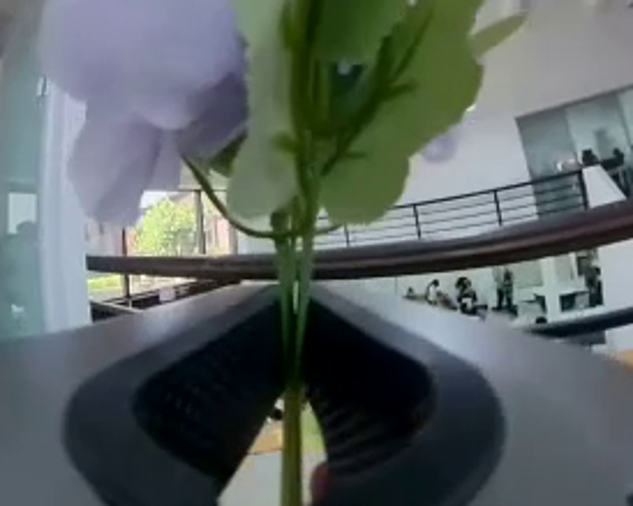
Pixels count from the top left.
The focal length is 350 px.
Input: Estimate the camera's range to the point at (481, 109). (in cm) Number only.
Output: 513.5
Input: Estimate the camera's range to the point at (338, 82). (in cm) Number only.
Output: 8.3
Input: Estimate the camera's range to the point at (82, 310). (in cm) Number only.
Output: 131.4
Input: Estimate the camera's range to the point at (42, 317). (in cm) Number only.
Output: 125.0
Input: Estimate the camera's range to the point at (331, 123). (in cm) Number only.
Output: 8.9
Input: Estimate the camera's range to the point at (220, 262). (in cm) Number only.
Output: 110.7
